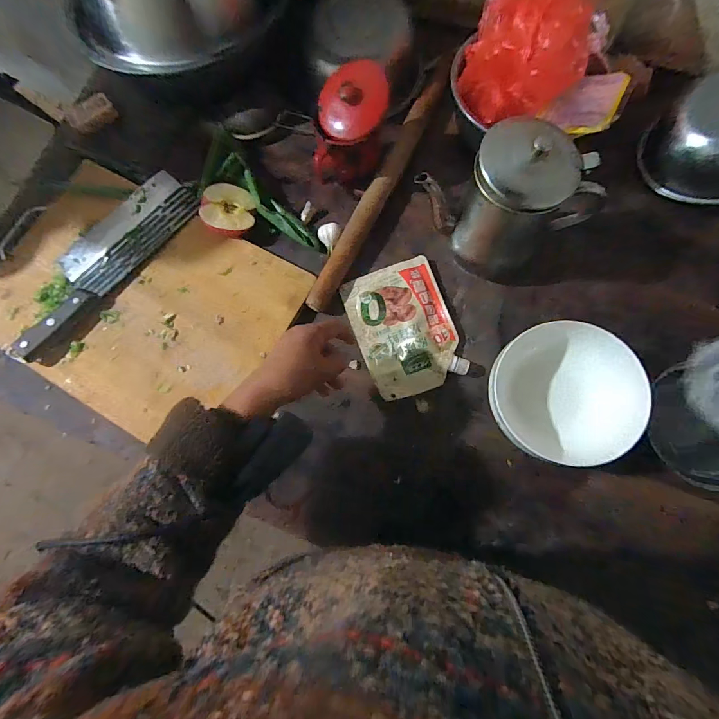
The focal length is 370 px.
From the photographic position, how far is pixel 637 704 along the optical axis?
0.432 feet

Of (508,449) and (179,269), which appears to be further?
(179,269)

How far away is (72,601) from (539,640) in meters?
0.252

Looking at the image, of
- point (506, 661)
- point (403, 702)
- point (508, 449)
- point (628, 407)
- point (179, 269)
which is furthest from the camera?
point (179, 269)

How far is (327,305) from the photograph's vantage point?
49.6cm

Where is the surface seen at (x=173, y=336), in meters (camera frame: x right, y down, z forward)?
(-0.250, -0.032, 0.489)

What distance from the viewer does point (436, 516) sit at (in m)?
0.445

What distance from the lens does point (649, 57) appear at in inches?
21.47

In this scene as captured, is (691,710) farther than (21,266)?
No

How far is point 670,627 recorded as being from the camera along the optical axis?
0.415m

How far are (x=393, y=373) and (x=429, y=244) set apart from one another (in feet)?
0.659

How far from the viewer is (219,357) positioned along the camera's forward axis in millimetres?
485

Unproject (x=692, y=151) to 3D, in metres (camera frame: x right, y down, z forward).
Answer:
(0.450, -0.282, 0.505)

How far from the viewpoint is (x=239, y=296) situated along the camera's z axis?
19.50 inches

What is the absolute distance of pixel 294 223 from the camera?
51.4cm

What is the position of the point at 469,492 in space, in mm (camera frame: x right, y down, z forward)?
(135, 164, 452)

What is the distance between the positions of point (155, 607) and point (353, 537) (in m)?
0.242

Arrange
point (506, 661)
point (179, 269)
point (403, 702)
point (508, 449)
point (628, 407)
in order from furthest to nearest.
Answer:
point (179, 269), point (508, 449), point (628, 407), point (506, 661), point (403, 702)

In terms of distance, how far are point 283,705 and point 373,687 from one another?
0.026 metres

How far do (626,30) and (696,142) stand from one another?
19.3cm

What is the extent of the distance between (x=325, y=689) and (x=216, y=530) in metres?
0.214

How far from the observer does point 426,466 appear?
460 mm
